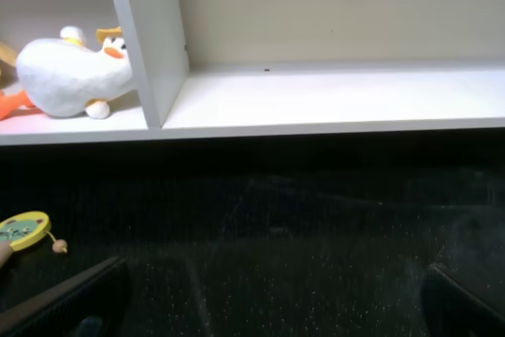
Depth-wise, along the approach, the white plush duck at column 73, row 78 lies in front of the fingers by 0.216 m.
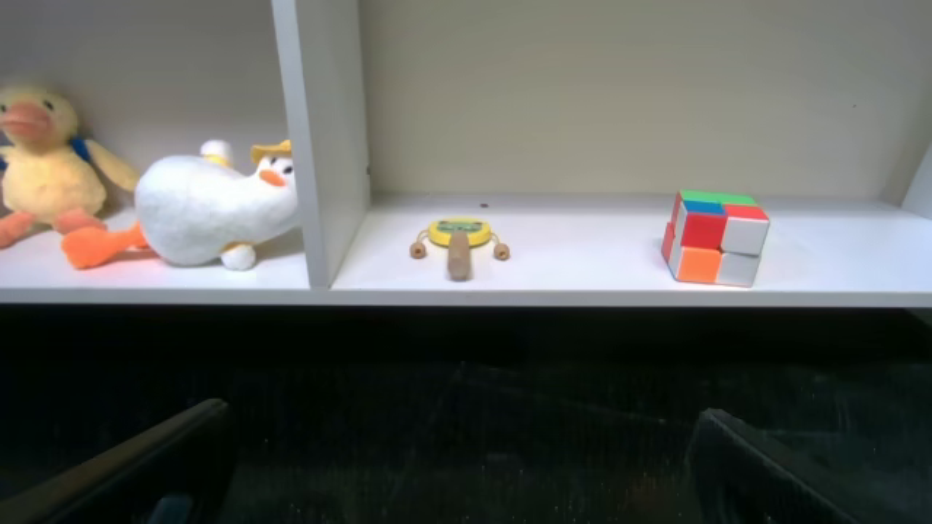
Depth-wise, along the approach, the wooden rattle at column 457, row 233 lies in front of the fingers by 0.266 m.
